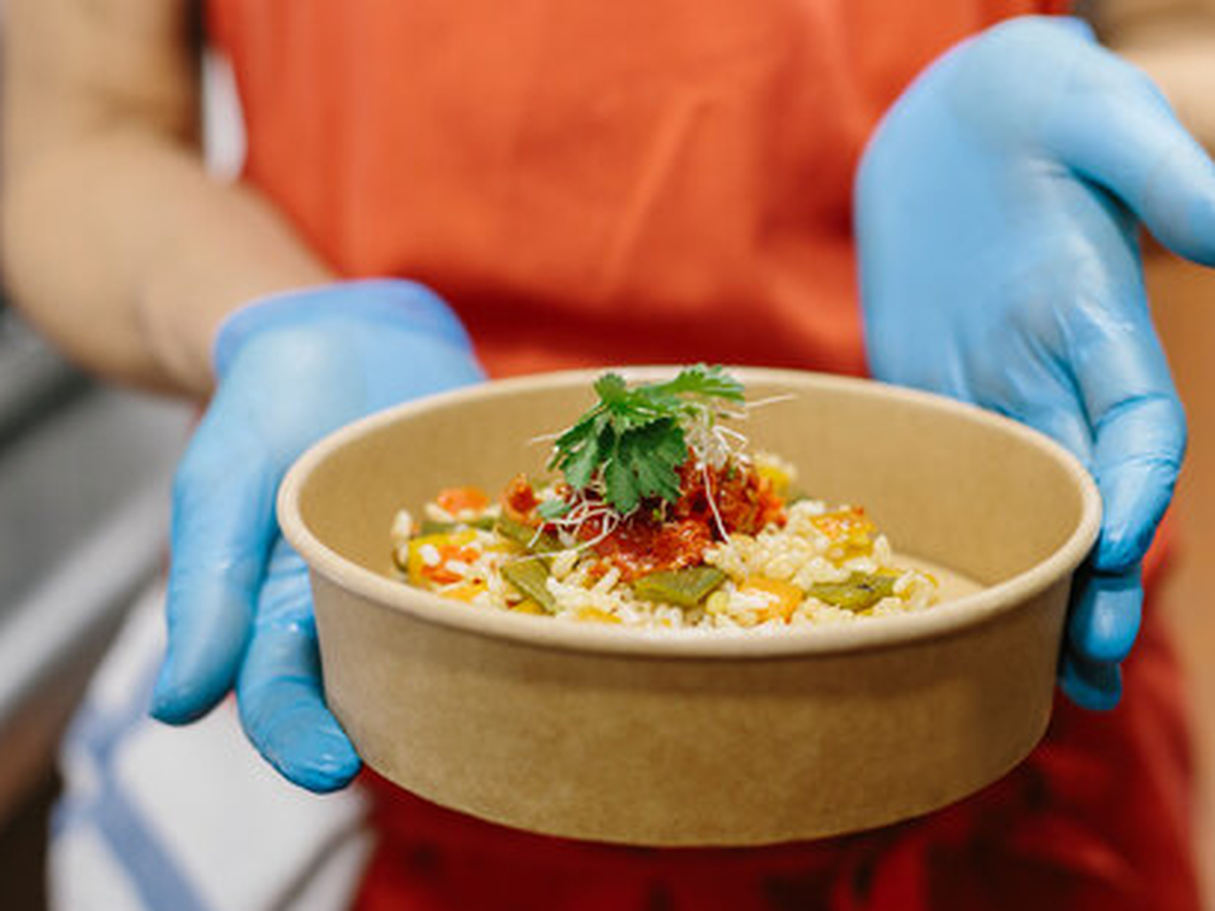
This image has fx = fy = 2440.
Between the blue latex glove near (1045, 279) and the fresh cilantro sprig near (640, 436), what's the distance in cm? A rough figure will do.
Roughly 12 centimetres.
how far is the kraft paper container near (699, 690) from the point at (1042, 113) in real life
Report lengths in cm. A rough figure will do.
Somewhere around 22 centimetres.
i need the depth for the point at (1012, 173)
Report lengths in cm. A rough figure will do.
About 64 centimetres.
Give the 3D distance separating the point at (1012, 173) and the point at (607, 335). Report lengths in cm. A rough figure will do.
Roughly 14 centimetres in a straight line.
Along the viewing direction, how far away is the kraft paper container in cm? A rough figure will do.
49 centimetres or so.
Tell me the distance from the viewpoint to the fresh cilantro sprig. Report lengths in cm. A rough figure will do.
It's about 58 centimetres away.
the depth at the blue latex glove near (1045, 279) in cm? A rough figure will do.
62 centimetres.
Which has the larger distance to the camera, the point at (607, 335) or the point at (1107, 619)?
My answer is the point at (607, 335).
